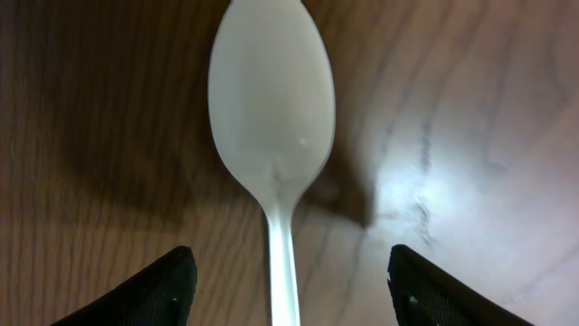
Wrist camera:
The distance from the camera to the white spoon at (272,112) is 9 centimetres.
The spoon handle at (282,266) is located 2 centimetres from the end effector's fingertips.
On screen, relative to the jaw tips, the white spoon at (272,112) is higher.
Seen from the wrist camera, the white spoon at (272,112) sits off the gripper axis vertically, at 5 centimetres up.
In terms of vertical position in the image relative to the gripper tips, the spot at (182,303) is further down.
